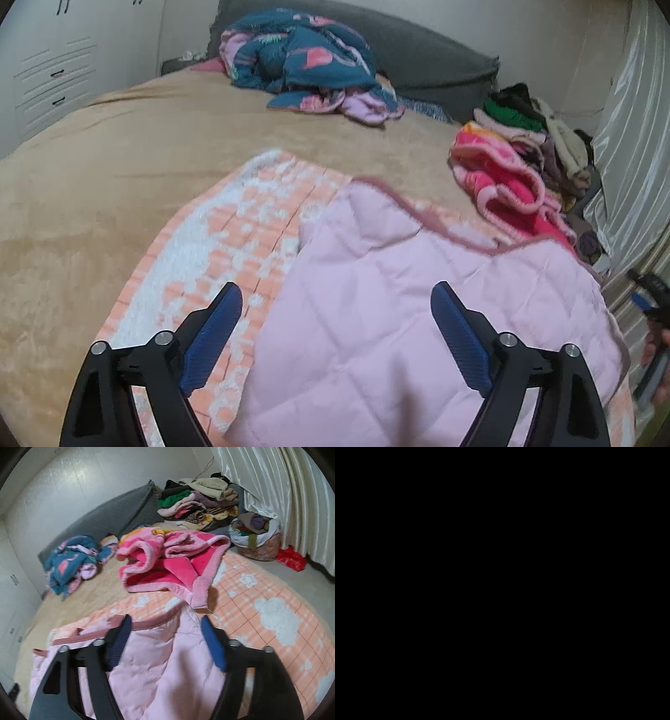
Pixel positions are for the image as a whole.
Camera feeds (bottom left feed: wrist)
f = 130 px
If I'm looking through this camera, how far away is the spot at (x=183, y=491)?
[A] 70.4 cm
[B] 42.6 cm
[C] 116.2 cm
[C]
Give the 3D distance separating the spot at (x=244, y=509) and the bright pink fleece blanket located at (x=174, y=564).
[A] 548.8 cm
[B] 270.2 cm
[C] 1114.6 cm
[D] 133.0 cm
[D]
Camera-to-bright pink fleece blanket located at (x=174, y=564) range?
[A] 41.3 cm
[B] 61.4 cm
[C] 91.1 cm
[A]
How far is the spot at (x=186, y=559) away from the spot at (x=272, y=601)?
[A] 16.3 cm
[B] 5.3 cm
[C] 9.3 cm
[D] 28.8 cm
[D]
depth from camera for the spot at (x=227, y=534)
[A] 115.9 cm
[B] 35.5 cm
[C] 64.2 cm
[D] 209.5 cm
[A]
